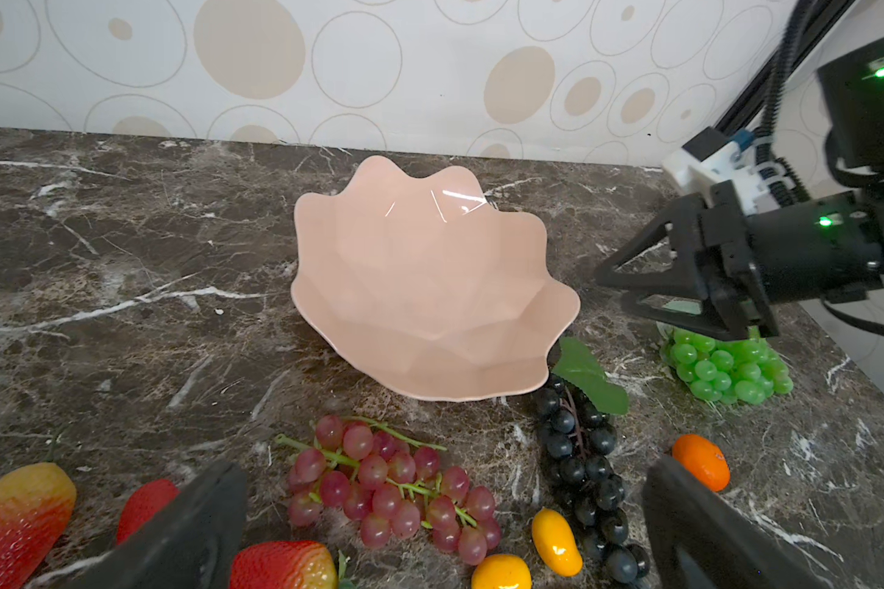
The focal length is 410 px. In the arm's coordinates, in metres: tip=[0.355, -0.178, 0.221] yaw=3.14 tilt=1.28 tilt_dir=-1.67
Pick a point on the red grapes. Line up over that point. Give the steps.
Red grapes: at (387, 488)
Where the gripper would land: below the image
Offset right in the image ~ 0.022 m
Offset up in the image ~ 0.054 m
Image right, in the arm's axes = (cos(yaw), sin(yaw)) = (cos(3.14), sin(3.14)) = (-1.000, 0.002)
Image up, in the arm's axes = (-sin(yaw), cos(yaw)) = (-0.002, -1.000)
Move = offset right * image right + offset up * image up = 0.022 * (-1.000, 0.002) + 0.054 * (-0.002, -1.000) = (-0.022, -0.054) m
Goal = tip + move = (0.355, -0.178) + (-0.022, -0.054) = (0.333, -0.232) m
Length of the move = sqrt((-0.022)**2 + (-0.054)**2) = 0.058 m
Already lined up (within 0.02 m)? 0.058 >= 0.02, so no
